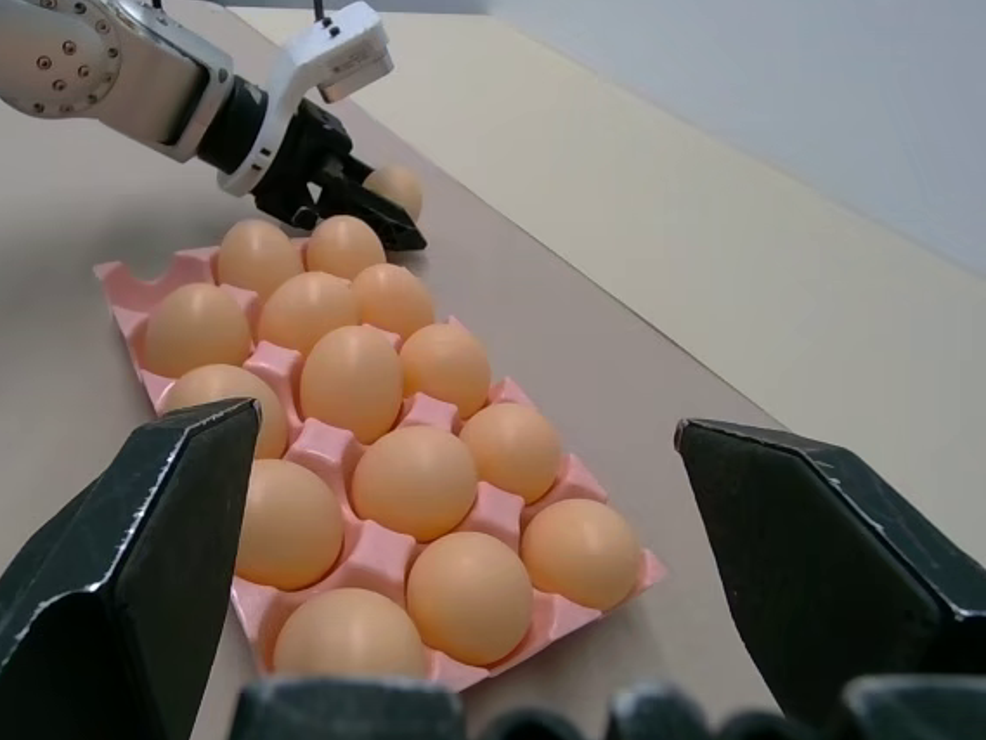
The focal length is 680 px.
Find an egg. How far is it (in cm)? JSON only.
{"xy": [468, 588], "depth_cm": 20.1}
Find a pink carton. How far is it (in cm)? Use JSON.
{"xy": [375, 557], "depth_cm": 21.4}
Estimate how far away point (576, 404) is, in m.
0.340
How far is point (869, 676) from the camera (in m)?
0.064
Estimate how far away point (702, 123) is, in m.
0.686
